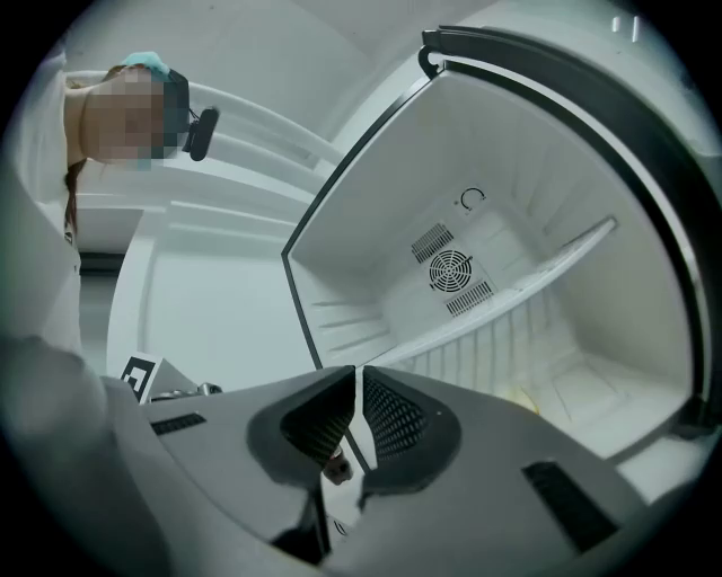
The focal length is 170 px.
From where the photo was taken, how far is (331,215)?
25.7cm

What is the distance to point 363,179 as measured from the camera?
0.221 meters

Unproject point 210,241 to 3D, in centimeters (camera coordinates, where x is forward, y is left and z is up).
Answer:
(61.5, 70.3, 20.3)

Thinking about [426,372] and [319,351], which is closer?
[319,351]

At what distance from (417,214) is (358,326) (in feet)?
0.865

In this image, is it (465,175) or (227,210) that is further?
(227,210)

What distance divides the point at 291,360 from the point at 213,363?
0.930 feet

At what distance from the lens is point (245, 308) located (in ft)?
1.964

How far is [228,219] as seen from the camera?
736 millimetres

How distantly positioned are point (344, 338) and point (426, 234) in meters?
0.265

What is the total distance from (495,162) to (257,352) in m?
0.814

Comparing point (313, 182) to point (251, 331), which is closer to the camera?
point (251, 331)

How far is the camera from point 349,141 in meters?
1.008

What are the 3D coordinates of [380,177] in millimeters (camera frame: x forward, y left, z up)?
(226, -27, 161)

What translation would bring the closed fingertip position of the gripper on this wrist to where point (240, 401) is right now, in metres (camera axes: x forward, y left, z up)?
(-0.053, 0.044, 0.005)

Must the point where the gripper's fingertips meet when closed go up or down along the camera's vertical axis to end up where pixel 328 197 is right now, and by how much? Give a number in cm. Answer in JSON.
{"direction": "up", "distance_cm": 18.1}

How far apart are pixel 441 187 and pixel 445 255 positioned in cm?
13.5

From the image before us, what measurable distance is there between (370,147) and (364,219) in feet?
0.411

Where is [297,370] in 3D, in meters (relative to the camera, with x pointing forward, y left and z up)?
(0.600, 0.256, -0.331)

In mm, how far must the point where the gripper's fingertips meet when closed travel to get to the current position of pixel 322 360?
147

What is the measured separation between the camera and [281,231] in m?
0.960

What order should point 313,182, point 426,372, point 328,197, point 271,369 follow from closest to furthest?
point 328,197 → point 426,372 → point 271,369 → point 313,182

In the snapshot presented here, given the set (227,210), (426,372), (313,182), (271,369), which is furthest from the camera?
(313,182)

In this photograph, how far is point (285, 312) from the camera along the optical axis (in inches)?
28.01

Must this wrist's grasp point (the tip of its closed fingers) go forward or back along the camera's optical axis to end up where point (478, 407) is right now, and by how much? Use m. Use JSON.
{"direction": "back", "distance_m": 0.054}

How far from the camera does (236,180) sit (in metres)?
0.702

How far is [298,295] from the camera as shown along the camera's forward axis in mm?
271
